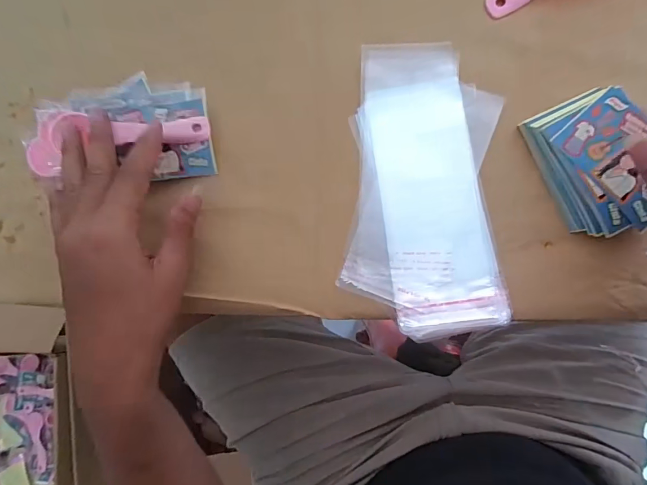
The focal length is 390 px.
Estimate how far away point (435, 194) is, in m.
0.289
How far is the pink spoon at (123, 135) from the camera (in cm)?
30.0
